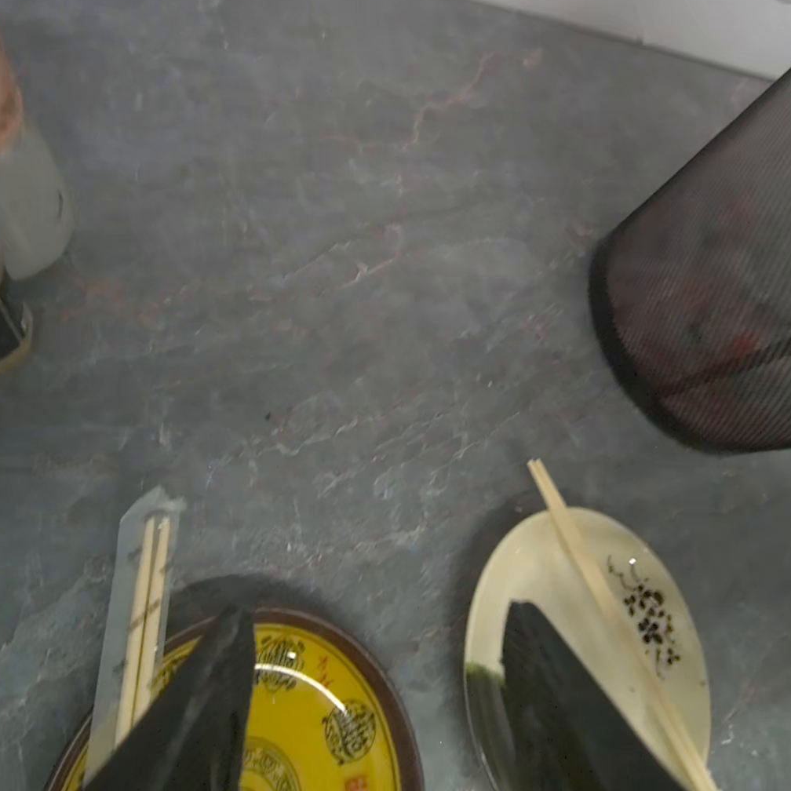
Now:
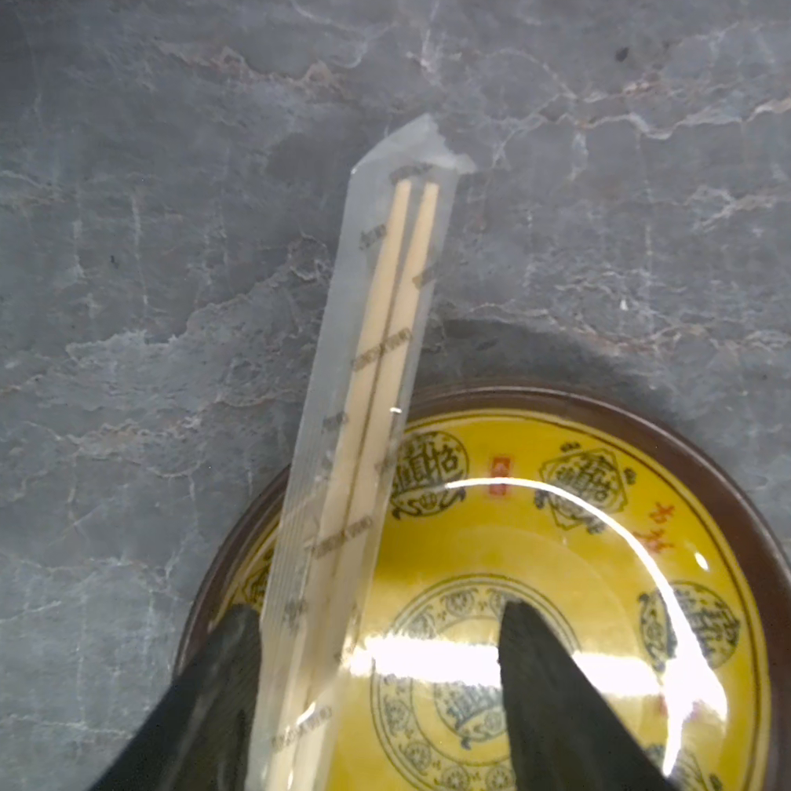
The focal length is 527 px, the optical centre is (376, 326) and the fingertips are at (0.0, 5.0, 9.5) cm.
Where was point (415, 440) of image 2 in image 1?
[172, 663]
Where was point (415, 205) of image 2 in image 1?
[157, 531]
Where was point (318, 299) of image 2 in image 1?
[106, 592]
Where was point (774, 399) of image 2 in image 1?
[375, 577]
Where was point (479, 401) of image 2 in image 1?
[208, 627]
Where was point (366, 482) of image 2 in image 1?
[142, 698]
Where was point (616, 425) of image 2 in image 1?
[291, 620]
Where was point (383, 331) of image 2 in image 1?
[145, 604]
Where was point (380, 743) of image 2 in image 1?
out of view
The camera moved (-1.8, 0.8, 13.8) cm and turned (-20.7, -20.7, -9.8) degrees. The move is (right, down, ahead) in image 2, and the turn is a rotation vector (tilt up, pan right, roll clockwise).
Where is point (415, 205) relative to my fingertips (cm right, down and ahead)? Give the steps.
Same point in image 1: (157, 531)
Lens distortion: small, but non-square pixels can throw off triangulation
Estimated depth ≈ 11.3 cm
Right of the camera ≈ 0.8 cm
Down from the camera ≈ -2.4 cm
Offset = (right, down, depth) - fingertips = (0.8, -2.4, 11.3) - (0.0, 5.0, 9.5) = (0.8, -7.4, 1.8) cm
Is that point where the fingertips would close? no
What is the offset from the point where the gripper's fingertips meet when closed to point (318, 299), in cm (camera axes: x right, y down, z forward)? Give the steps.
Same point in image 1: (106, 592)
Lens distortion: small, but non-square pixels can throw off triangulation
Estimated depth ≈ 13.5 cm
Right of the camera = (x - centre x) * depth / focal length = (318 - 376) * 13.5 / 527 = -1.5 cm
Down from the camera = (y - centre y) * depth / focal length = (299 - 326) * 13.5 / 527 = -0.7 cm
Offset = (right, down, depth) - fingertips = (-1.5, -0.7, 13.5) - (0.0, 5.0, 9.5) = (-1.5, -5.7, 4.0) cm
Is that point where the fingertips would close? no
